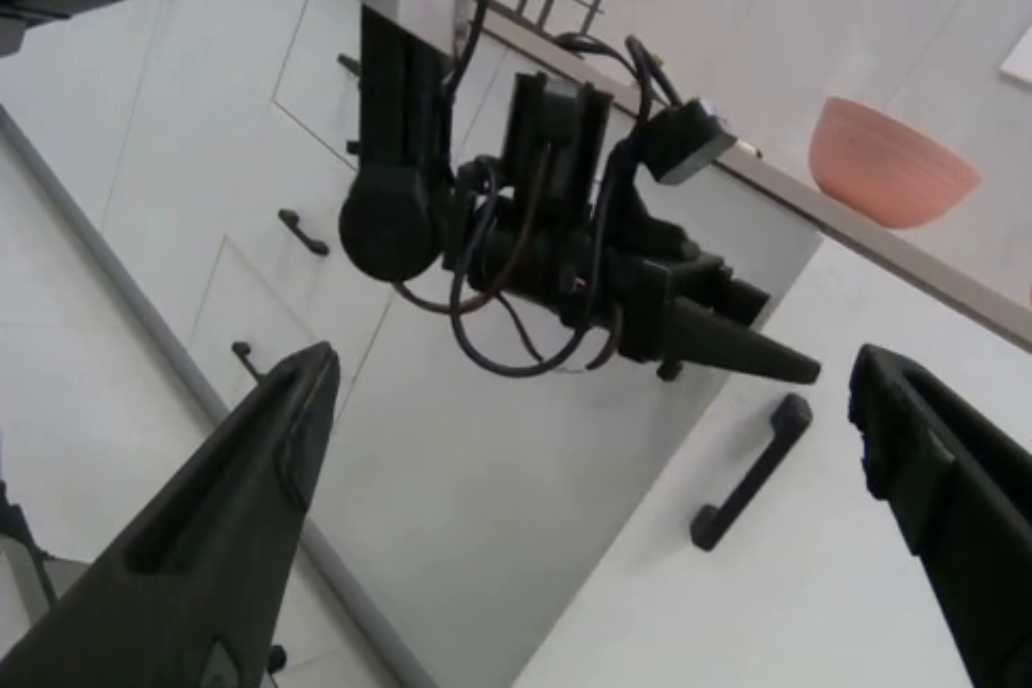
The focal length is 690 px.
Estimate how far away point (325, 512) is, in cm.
98.8
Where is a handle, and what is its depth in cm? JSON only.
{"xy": [793, 417], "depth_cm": 55.0}
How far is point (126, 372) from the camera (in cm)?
118.0
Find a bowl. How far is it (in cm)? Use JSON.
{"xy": [882, 168], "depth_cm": 56.7}
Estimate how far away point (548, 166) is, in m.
0.38
